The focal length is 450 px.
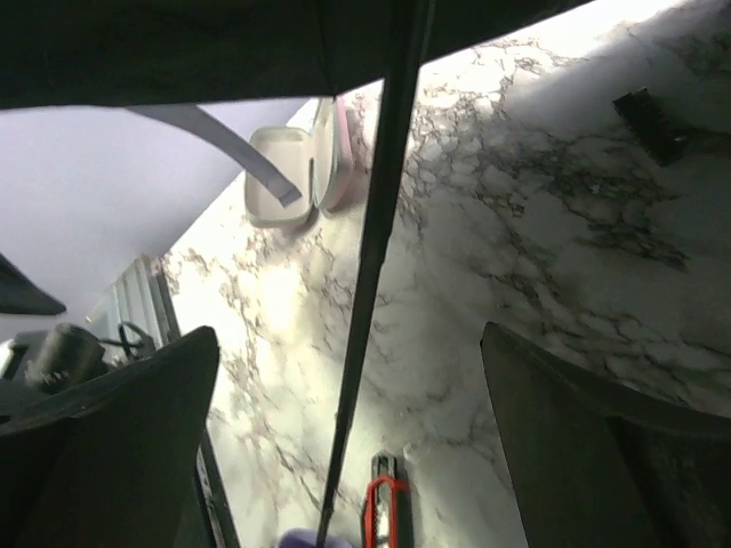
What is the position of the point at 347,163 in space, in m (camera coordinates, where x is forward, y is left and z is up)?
(0.465, 0.022, 0.117)

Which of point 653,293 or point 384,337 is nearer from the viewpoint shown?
point 653,293

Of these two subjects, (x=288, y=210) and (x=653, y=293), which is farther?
(x=288, y=210)

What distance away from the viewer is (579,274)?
0.313 m

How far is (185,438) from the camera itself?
0.119 metres

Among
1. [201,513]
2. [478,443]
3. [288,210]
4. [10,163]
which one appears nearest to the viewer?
[478,443]

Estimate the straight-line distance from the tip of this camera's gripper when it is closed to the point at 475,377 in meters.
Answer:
0.197

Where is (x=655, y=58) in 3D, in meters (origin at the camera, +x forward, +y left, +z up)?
(0.364, -0.236, 0.179)

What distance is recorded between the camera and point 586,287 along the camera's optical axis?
30.6 centimetres

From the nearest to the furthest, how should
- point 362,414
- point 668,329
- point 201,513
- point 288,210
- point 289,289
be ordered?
point 668,329 → point 362,414 → point 201,513 → point 289,289 → point 288,210

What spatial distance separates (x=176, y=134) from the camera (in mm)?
658

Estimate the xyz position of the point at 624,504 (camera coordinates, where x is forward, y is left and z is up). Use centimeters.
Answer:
(6.7, -3.8, -3.4)

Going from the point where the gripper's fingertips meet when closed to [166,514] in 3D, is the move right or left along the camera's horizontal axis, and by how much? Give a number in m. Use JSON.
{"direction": "left", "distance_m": 0.043}

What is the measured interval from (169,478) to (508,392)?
0.090 metres

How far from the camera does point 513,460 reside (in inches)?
4.67

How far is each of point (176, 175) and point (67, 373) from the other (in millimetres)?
361

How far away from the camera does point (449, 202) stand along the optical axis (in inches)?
16.33

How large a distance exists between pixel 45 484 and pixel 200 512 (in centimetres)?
39.8

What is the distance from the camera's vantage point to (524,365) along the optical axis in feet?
0.355

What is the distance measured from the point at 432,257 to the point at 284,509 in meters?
0.241

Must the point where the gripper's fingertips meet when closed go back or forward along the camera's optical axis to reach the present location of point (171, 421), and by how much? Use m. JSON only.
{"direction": "back", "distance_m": 0.038}

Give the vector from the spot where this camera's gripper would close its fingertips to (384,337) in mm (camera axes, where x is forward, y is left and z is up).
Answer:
(234, -19, -32)

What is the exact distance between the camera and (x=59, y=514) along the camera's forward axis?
0.072 meters

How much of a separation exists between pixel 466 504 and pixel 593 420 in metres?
0.241

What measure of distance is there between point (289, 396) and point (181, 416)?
0.304m

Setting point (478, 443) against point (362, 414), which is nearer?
point (478, 443)

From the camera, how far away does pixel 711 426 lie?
0.214 ft
